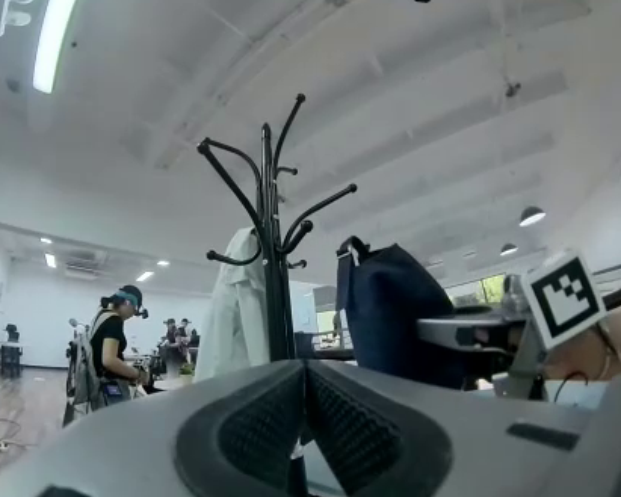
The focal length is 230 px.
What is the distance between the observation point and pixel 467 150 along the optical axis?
10.660 feet

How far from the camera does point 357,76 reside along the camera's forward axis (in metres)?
2.115

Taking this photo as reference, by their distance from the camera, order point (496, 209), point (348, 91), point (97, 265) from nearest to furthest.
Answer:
point (348, 91), point (97, 265), point (496, 209)

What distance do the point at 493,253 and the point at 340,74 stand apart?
634.8cm

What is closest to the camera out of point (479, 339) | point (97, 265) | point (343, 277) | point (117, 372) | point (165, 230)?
point (479, 339)

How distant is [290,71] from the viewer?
196.6 cm

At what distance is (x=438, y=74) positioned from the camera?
2085 mm

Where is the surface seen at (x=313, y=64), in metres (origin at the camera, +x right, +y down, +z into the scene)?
(0.049, -1.858, 1.921)

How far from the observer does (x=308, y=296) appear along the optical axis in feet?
19.098

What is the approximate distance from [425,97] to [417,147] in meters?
0.857

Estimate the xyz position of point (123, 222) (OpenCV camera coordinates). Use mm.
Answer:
(-2271, -309, 2270)

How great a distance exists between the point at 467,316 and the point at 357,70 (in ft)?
8.907

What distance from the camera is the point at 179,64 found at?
61.80 inches

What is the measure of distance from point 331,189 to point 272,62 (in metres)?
2.501

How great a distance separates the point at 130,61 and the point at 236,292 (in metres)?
2.486

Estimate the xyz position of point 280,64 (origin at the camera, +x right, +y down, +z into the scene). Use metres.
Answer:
(-0.279, -1.816, 1.860)

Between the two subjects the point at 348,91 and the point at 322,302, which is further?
the point at 322,302

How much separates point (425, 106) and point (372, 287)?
3.309 meters

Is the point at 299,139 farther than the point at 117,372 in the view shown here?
Yes

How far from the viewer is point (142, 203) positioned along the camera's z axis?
253.0 cm

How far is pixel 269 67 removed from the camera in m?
1.865

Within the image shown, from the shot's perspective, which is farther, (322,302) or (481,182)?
(322,302)

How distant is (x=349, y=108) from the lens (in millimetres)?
2485
